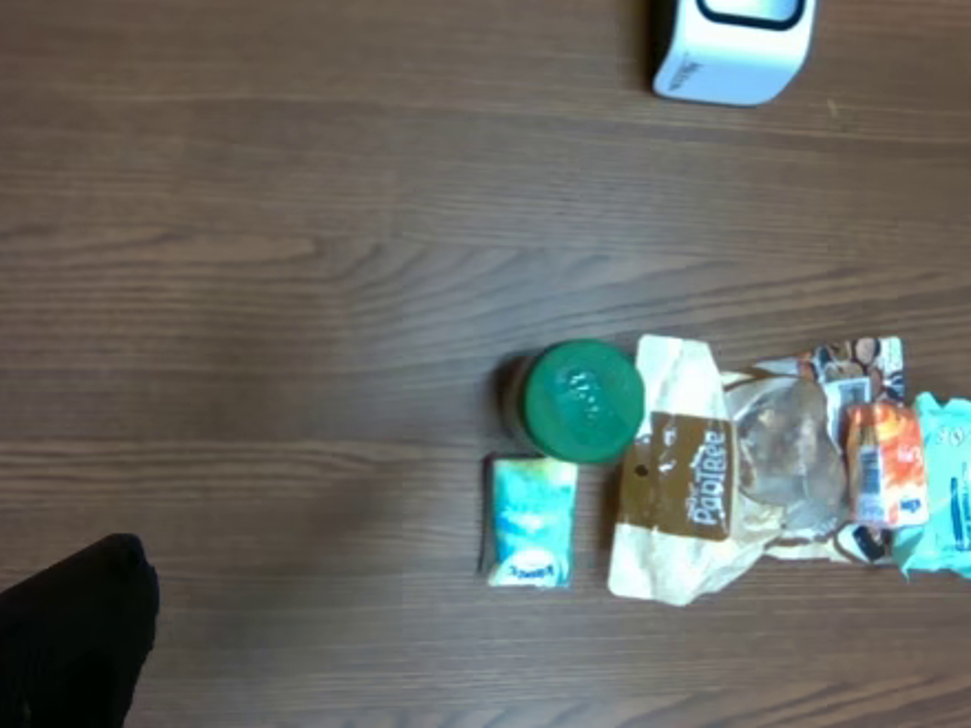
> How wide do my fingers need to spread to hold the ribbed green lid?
6.4 centimeters
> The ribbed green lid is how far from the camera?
37.7 centimeters
